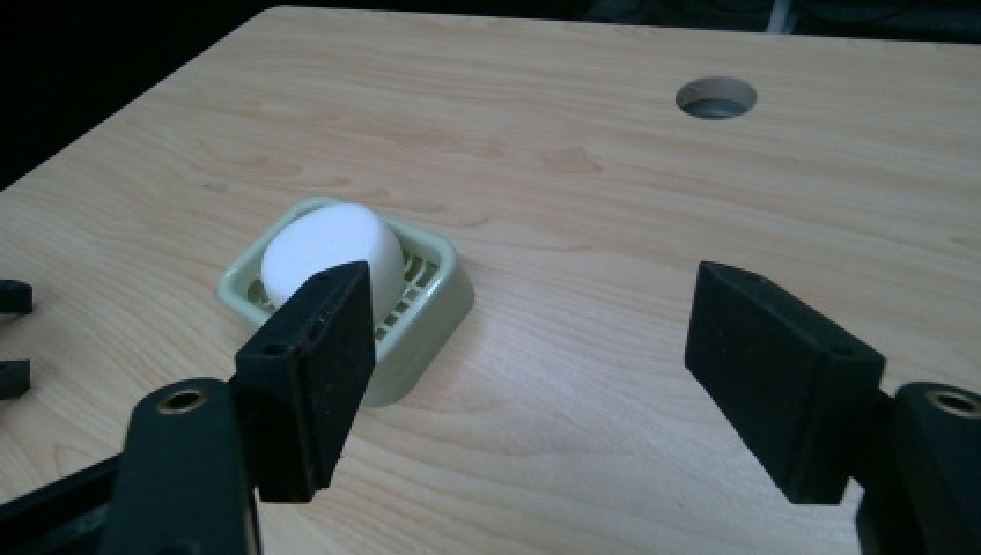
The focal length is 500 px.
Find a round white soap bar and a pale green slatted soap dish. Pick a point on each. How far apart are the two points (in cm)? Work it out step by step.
Round white soap bar: at (336, 237), depth: about 24.2 cm
Pale green slatted soap dish: at (419, 322), depth: about 23.1 cm
Gap in the image plane: about 5.8 cm
Depth gap = 24.2 - 23.1 = 1.1 cm
Total distance = sqrt(gap in the image plane^2 + depth gap^2) = sqrt(5.8^2 + 1.1^2) = 5.9 cm
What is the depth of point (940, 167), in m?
0.259
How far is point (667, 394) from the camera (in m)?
0.214
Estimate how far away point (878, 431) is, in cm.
6.9
